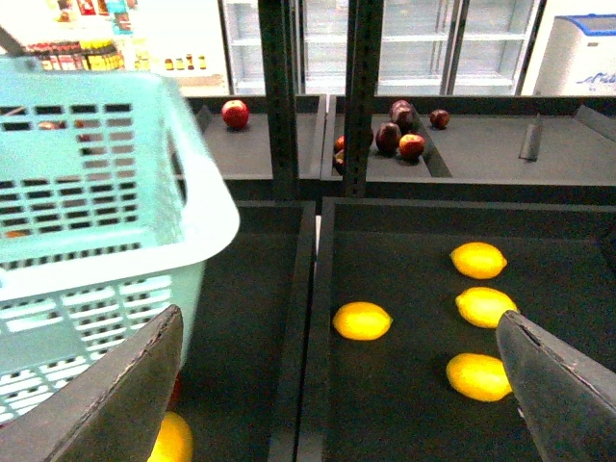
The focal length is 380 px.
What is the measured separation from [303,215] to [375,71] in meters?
0.304

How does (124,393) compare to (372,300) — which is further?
(372,300)

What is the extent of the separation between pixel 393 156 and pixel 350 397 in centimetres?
77.1

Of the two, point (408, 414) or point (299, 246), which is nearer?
point (408, 414)

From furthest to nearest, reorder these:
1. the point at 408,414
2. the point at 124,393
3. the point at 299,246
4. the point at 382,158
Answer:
the point at 382,158 → the point at 299,246 → the point at 408,414 → the point at 124,393

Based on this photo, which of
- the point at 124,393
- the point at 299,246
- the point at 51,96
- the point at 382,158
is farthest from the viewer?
the point at 382,158

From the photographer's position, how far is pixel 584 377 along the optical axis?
2.87 inches

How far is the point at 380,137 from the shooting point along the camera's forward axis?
43.76 inches

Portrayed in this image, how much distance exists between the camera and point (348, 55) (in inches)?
27.71

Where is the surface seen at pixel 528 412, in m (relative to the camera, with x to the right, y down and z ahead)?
(0.051, 0.041, 0.088)

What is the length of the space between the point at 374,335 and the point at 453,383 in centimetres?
12.5

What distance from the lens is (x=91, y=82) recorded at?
1.109 feet

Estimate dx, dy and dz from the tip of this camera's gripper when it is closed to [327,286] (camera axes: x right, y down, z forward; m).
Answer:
(0.023, 0.059, 0.520)

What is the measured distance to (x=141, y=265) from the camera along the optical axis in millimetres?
201

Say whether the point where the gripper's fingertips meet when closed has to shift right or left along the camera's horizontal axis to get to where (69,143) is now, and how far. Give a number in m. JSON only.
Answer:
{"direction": "left", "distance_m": 0.242}

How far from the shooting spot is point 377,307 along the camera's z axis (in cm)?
60.8

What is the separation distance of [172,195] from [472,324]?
0.497 metres

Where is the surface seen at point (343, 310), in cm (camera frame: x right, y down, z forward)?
(5.4, 11.7, 59.9)

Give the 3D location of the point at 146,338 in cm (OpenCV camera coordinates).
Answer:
(-3.5, 2.2, 8.3)

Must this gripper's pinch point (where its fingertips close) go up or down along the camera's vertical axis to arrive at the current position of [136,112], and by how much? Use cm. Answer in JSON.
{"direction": "up", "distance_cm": 14.4}

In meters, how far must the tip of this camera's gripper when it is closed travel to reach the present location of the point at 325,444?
0.372

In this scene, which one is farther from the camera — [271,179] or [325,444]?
[271,179]

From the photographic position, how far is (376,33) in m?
0.668

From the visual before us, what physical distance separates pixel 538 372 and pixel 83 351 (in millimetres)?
265

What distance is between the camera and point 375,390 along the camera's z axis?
1.686ft

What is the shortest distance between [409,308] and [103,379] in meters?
0.614

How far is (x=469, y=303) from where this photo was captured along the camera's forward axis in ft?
2.001
